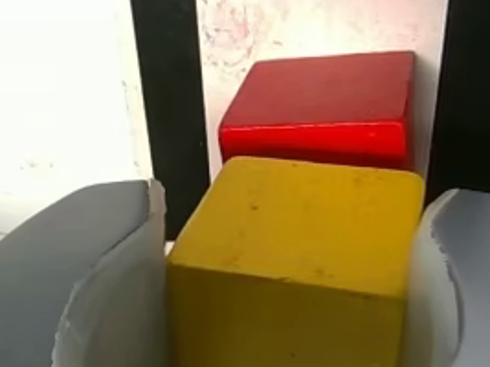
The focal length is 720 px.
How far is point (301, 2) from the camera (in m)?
0.177
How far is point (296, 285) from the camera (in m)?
0.112
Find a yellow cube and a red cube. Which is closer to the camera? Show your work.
Yellow cube: at (294, 296), depth ≈ 11.3 cm
Red cube: at (322, 107), depth ≈ 15.9 cm
Depths: 11.3 < 15.9
Answer: yellow cube
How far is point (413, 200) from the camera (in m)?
0.127
